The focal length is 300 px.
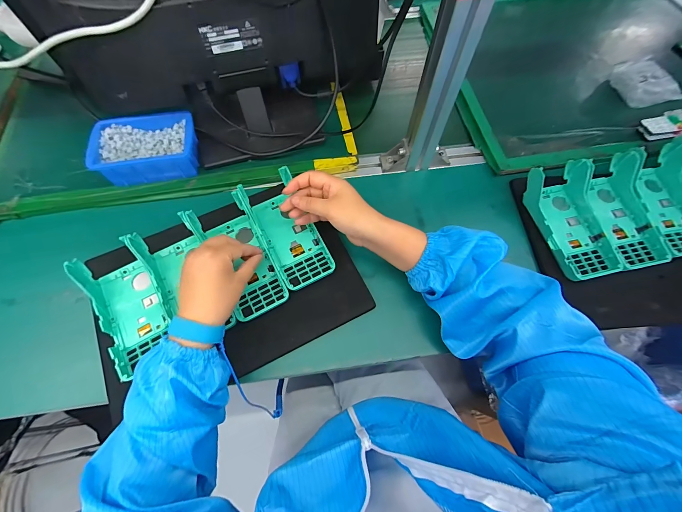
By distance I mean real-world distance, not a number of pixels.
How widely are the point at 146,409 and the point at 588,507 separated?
13.97 inches

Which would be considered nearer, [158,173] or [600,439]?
[600,439]

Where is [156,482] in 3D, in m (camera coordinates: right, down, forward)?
(-0.182, 0.223, 0.295)

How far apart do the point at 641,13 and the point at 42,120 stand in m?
1.279

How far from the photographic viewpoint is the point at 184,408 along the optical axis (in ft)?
0.979

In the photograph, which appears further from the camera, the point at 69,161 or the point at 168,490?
the point at 69,161

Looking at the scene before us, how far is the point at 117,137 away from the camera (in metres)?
0.468

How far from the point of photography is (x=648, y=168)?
0.493 m

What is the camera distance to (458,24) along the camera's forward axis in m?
0.309

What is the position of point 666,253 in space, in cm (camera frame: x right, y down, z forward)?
(46.5, -0.3, 42.7)

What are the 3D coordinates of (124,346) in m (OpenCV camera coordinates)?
(-0.277, 0.116, 0.383)

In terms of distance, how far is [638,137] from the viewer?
0.523 meters

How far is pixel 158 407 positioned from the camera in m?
0.291

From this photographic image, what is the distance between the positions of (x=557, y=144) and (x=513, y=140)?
0.270 feet

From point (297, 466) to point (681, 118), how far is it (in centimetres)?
81.8

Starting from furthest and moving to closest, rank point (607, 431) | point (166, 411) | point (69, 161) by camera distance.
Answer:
point (69, 161), point (166, 411), point (607, 431)

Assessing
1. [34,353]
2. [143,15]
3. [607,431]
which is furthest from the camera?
[34,353]

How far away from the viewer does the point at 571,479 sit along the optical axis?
0.196 metres

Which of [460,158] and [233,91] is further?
[460,158]

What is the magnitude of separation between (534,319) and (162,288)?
450 millimetres

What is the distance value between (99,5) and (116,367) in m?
0.426

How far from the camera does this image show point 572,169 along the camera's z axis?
1.479ft

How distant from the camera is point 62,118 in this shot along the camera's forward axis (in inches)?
20.79
